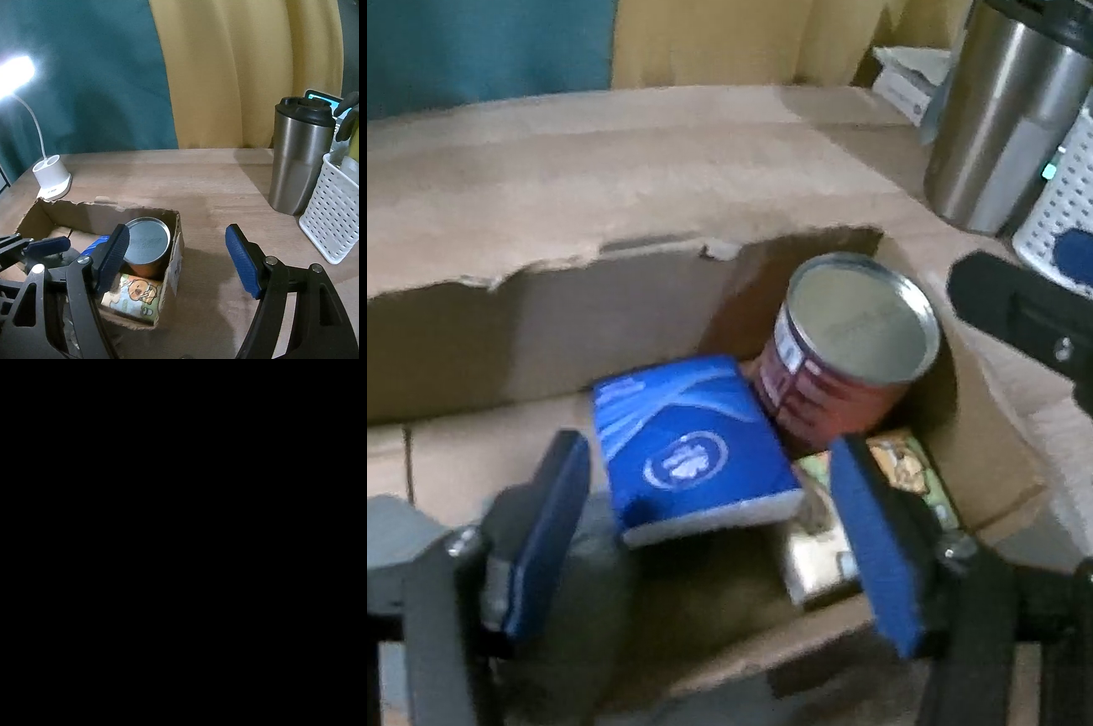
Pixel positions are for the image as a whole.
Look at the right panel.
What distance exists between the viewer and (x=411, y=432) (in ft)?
0.572

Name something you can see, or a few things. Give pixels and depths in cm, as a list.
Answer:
- red tin can (844, 352): 15.7 cm
- blue tissue pack (692, 445): 15.7 cm
- torn cardboard box (508, 319): 15.8 cm

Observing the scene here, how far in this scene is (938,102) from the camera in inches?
14.44

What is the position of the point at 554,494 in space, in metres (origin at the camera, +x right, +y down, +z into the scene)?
(-0.033, 0.025, 0.091)

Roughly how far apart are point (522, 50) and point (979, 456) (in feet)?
1.288

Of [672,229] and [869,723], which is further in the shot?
[672,229]

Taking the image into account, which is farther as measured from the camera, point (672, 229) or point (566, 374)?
point (672, 229)

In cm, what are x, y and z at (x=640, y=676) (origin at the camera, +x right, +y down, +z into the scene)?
(-2.7, 10.2, 14.2)

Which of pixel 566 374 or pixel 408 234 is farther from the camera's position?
pixel 408 234

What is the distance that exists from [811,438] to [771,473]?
0.036m

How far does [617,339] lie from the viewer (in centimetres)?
18.4

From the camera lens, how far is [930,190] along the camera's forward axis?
33.1 centimetres

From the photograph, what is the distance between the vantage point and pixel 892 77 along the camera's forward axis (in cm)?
41.9

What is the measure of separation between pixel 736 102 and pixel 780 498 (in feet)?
1.146

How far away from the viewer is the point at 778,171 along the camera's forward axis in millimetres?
332

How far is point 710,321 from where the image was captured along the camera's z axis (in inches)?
7.68

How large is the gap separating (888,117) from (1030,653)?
0.427 metres

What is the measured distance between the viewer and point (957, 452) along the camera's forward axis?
6.94 inches
